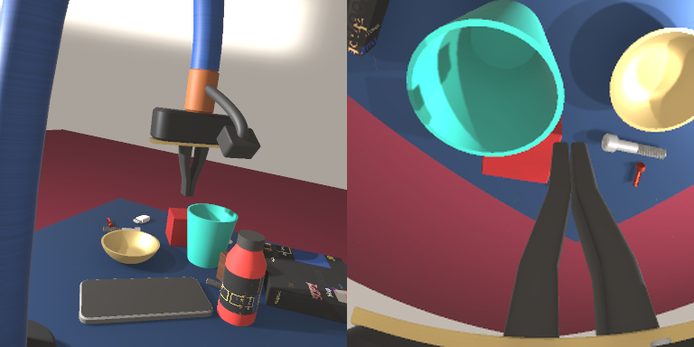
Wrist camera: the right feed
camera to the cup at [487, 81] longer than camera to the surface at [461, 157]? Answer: Nope.
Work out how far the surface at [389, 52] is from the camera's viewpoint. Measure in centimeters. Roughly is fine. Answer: 20 centimeters.
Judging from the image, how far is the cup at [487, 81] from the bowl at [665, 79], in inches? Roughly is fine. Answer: 5 inches.
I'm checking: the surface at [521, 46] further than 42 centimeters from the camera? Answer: Nope.
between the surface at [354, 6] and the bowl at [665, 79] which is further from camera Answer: The bowl at [665, 79].
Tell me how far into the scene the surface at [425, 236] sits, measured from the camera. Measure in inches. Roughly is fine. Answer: 78 inches.
